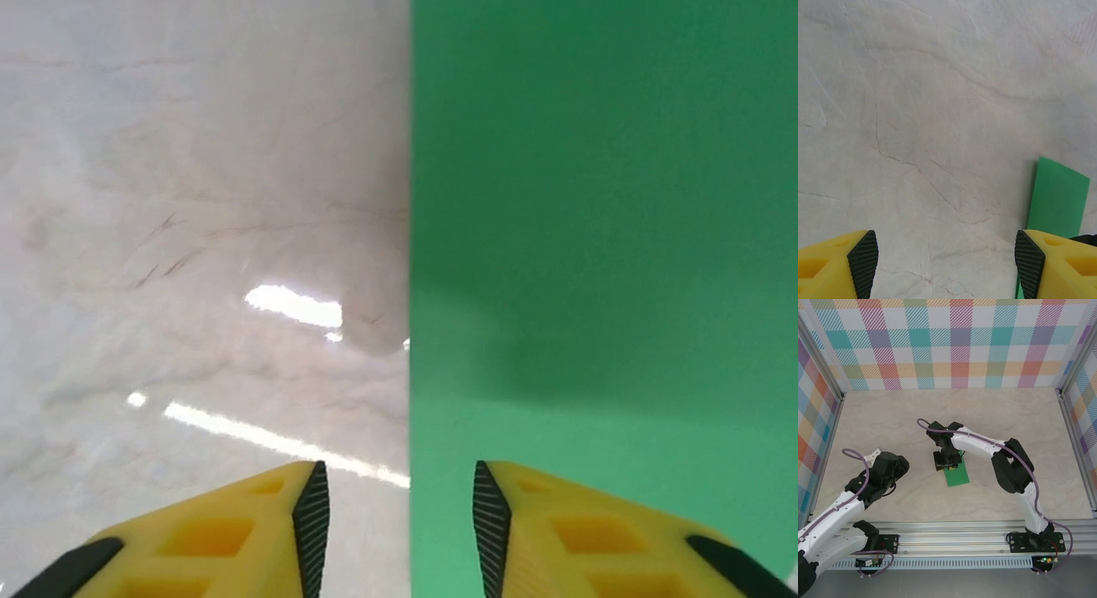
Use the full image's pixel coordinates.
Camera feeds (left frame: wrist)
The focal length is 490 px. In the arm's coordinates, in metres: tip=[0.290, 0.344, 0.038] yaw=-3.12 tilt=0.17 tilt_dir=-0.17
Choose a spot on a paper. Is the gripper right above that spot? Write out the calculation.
Paper: pixel (599, 249)
Where the gripper would land: (417, 403)
Offset right in the picture ≈ 0.035 m
Offset up in the picture ≈ 0.040 m
Picture right, in the arm's axes = (cos(yaw), sin(yaw)) = (cos(-3.12), sin(-3.12)) = (-1.000, -0.022)
Picture up, in the arm's axes = (-sin(yaw), cos(yaw)) = (0.022, -1.000)
Move = offset right × picture right + offset up × picture up = 0.035 × (-1.000, -0.022) + 0.040 × (0.022, -1.000) = (-0.034, -0.041) m
New position = tip + move = (0.290, 0.344) + (-0.034, -0.041) = (0.256, 0.303) m
Length of the move = √((-0.034)² + (-0.041)²) = 0.053 m
Lined up (within 0.02 m)? 0.053 ≥ 0.02, so no
